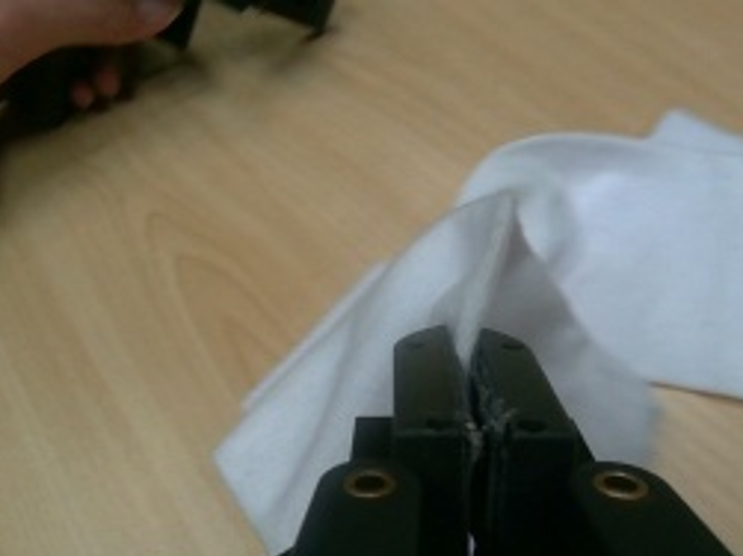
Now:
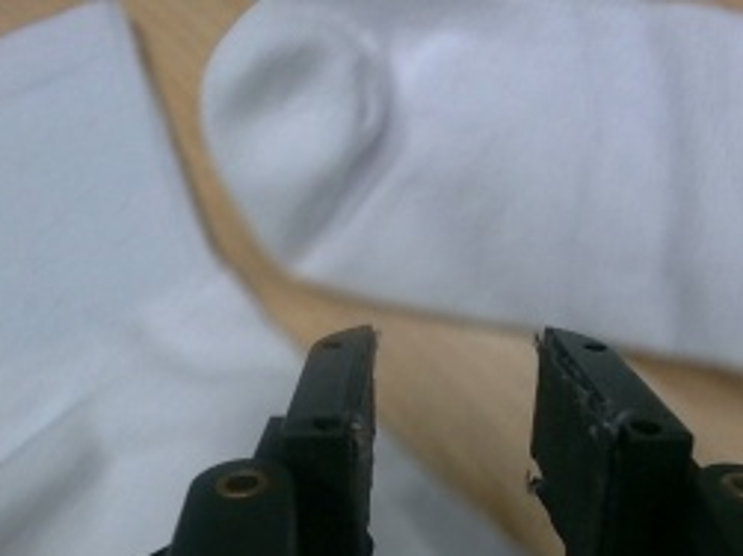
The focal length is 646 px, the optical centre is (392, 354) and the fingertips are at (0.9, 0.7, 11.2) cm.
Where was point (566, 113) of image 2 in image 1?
[703, 232]
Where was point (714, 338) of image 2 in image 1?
out of view
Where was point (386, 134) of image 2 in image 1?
[569, 244]
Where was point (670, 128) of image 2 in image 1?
out of view
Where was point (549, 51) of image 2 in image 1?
[687, 187]
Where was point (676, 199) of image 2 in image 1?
out of view
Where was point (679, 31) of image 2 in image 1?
out of view
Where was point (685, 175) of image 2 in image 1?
out of view
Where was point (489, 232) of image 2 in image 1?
[647, 316]
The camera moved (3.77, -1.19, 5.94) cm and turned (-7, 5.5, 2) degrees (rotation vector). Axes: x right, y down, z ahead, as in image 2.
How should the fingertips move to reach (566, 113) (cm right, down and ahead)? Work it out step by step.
Same point in image 1: (703, 232)
Lens distortion: small
Corrected for the turn = (703, 232) rotated by (7, -5.5, -2) degrees = (632, 145)
Disparity in x = 632 - 566 = 66 px
Pixels from centre = 632 - 392 = 240 px
Depth = (focal length * move right - pixels from centre * move ahead) / disparity = (646 * 3.77 - 240 * 5.94) / 66 = (2435.42 - 1425.6) / 66 = 1009.82 / 66 = 15.3 cm
Right of the camera = (x - centre x) * depth / focal length = (566 - 392) * 15.3 / 646 = 4.1 cm
Down from the camera = (y - centre y) * depth / focal length = (113 - 354) * 15.3 / 646 = -5.7 cm
From the fingertips = (right, down, depth) - fingertips = (4.1, -5.7, 15.3) - (0.9, 0.7, 11.2) = (3.2, -6.4, 4.1) cm
Would closing now pinch that exact spot? no
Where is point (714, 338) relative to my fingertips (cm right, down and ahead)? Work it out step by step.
Same point in image 1: out of view, so can't triangulate
Depth: about 13.0 cm
Right of the camera = (x - centre x) * depth / focal length = (714 - 392) * 13.0 / 646 = 6.5 cm
Down from the camera = (y - centre y) * depth / focal length = (338 - 354) * 13.0 / 646 = -0.3 cm
From the fingertips = (right, down, depth) - fingertips = (6.5, -0.3, 13.0) - (0.9, 0.7, 11.2) = (5.6, -1.0, 1.8) cm
Would closing now pinch that exact spot? no
